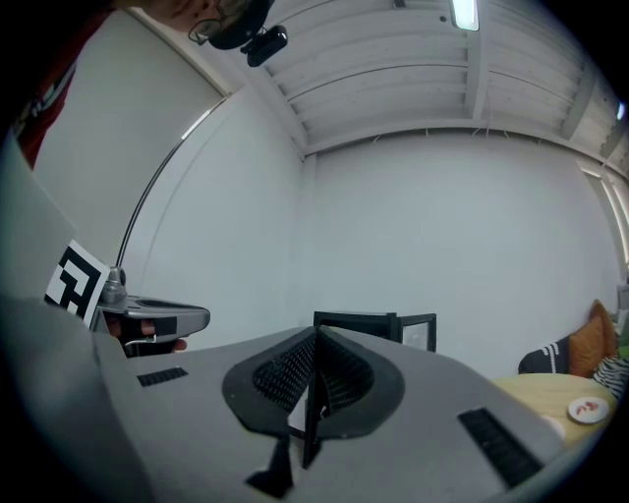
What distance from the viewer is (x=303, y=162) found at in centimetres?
166.9

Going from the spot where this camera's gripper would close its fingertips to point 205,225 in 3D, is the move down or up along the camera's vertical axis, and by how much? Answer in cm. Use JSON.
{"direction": "up", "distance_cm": 19.1}

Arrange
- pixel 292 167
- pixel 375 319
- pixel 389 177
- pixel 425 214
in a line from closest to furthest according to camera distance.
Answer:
1. pixel 375 319
2. pixel 425 214
3. pixel 389 177
4. pixel 292 167

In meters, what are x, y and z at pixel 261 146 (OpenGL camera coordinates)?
(-0.453, 0.869, -1.022)

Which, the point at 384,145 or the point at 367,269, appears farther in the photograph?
the point at 384,145

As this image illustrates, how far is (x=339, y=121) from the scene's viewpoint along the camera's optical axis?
136.8 cm

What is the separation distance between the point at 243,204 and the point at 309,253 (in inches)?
26.26

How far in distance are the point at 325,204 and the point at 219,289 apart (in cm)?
114.7

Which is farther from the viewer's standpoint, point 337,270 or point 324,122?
point 324,122

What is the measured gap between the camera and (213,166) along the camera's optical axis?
66.8 centimetres

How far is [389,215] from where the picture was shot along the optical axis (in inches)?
43.52

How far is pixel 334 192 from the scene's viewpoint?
1.412 meters

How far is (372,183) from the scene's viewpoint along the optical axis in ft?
4.131

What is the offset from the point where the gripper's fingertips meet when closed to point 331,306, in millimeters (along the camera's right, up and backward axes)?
(119, -357, -978)

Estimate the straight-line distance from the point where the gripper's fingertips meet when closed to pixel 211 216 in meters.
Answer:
0.831

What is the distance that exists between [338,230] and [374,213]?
33.9cm

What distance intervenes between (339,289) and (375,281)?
0.909ft

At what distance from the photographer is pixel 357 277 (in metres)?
1.073

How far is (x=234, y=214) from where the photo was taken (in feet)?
2.667

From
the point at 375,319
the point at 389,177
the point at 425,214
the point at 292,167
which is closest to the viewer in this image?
the point at 375,319

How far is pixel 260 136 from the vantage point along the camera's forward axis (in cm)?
100.8

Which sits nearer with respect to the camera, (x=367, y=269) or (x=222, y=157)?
(x=222, y=157)

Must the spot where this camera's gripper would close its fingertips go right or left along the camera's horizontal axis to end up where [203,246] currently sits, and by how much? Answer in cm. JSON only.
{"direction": "left", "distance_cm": 55.9}

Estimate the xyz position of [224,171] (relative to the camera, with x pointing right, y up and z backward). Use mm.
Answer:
(-556, 488, -739)

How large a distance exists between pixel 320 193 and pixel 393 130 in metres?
1.068

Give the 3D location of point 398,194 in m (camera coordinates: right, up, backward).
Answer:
(0.696, 0.499, -1.122)

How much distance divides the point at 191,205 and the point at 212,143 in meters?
0.415
